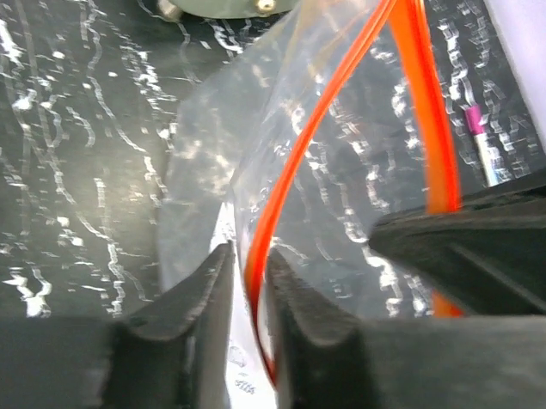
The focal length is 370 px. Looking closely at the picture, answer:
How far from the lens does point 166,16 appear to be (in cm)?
37.4

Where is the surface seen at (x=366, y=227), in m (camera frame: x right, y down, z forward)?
(0.112, 0.028, 0.455)

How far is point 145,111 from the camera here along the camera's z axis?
359 mm

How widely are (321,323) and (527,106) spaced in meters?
0.680

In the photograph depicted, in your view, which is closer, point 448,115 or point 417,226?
point 417,226

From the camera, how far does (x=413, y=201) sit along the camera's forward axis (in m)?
0.489

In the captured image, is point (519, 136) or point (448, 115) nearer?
point (448, 115)

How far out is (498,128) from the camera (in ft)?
1.866

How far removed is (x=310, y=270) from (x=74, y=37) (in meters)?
0.335

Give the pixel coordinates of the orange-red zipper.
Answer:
(299, 153)

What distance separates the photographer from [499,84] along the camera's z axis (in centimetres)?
57.9

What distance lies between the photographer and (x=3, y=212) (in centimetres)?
30.2

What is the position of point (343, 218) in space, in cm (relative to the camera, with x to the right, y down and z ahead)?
(8.2, 1.7, 44.3)

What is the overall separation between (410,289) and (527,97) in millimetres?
382

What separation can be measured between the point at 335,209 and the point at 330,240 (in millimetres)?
37

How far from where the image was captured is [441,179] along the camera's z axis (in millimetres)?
161

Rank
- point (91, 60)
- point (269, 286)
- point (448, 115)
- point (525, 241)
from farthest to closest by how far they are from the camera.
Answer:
point (448, 115) → point (91, 60) → point (525, 241) → point (269, 286)

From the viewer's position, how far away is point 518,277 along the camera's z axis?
0.151 meters
